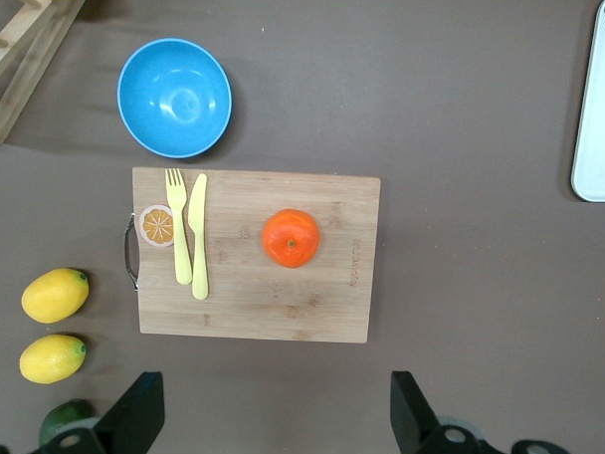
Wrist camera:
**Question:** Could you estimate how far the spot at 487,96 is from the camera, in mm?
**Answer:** I'd say 511 mm.

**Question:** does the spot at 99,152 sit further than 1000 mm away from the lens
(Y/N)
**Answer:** N

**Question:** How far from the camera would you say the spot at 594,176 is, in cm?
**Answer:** Maybe 52.8 cm.

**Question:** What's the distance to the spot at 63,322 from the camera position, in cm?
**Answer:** That's 55.9 cm.

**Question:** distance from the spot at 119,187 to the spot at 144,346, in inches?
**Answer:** About 9.3 in, straight-line.

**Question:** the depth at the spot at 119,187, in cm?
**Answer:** Depth: 52.8 cm.

